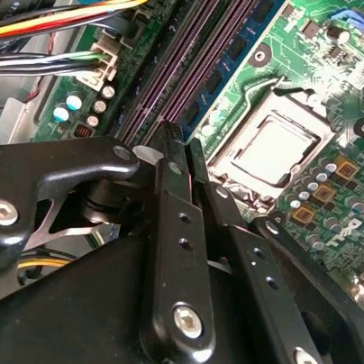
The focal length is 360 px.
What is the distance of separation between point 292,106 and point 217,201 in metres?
0.092

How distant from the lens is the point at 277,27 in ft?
0.562

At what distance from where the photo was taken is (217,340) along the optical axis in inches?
2.91

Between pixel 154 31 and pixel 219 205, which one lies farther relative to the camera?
pixel 154 31

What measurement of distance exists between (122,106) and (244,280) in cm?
11.8

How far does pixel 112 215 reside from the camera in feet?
0.370

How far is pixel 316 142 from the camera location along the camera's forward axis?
0.202 meters

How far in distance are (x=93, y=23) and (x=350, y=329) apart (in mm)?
123

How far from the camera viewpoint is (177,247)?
85mm

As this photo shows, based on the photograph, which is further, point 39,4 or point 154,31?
point 154,31

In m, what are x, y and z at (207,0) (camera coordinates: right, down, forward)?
(0.011, -0.079, 0.155)

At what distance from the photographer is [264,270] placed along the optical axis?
9.2 cm

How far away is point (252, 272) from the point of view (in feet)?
0.291

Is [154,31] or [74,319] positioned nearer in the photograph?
[74,319]

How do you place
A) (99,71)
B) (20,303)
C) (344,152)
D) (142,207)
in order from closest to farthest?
(20,303), (142,207), (99,71), (344,152)

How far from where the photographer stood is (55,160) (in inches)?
3.73

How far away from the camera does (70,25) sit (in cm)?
11.9

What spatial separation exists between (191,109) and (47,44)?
0.262 feet

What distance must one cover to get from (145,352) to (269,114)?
15.3 cm

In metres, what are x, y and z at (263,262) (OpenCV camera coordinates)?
(0.021, 0.021, 0.095)

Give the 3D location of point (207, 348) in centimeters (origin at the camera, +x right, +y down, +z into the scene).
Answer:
(0.4, 2.9, 6.4)

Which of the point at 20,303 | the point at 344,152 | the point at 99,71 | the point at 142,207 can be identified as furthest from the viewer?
the point at 344,152

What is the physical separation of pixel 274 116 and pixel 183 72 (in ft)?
0.178
